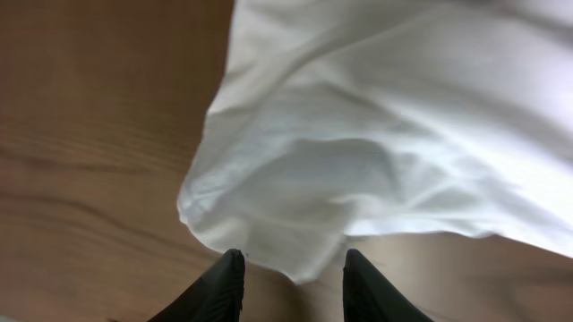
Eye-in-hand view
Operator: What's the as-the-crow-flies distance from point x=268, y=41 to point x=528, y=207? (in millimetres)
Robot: 184 millimetres
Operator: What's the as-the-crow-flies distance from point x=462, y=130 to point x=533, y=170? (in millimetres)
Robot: 46 millimetres
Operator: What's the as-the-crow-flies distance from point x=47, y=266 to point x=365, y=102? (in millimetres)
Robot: 398 millimetres
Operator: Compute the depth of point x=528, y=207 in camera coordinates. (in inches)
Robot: 6.6 inches
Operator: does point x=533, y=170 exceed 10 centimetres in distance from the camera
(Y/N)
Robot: Y
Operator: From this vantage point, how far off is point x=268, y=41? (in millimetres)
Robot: 181 millimetres
